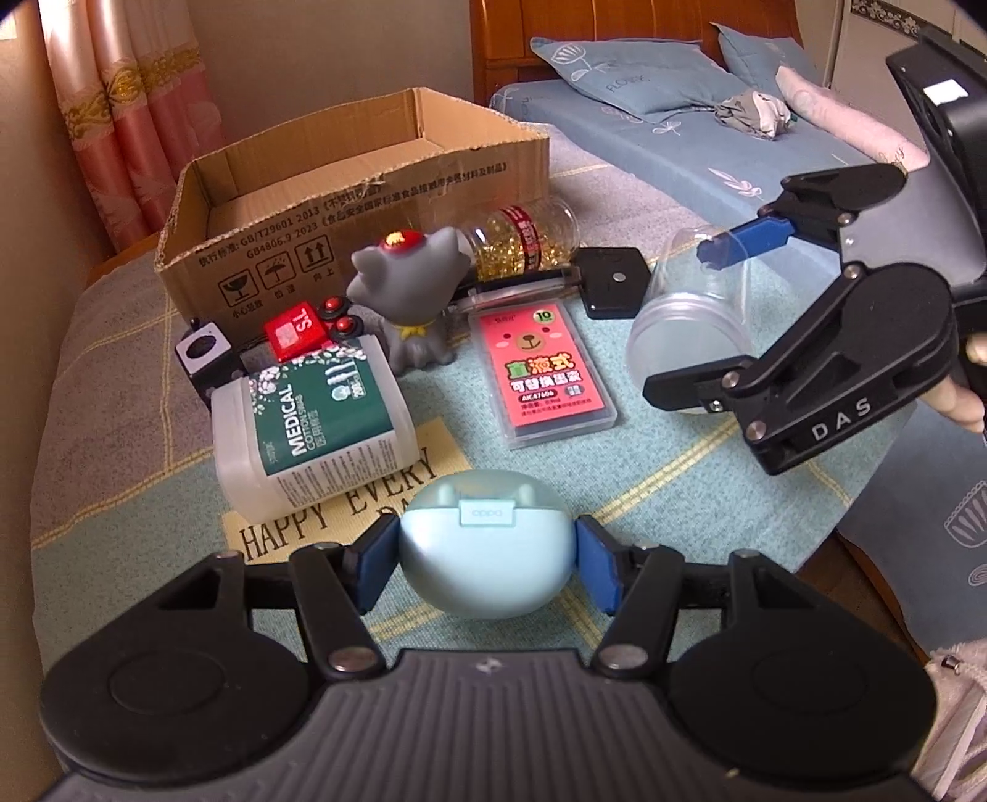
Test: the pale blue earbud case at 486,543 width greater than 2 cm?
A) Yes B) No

A

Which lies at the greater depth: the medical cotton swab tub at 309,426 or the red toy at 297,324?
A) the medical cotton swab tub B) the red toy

B

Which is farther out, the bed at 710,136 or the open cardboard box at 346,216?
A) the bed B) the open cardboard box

A

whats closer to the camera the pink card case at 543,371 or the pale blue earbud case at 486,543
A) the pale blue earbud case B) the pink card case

A

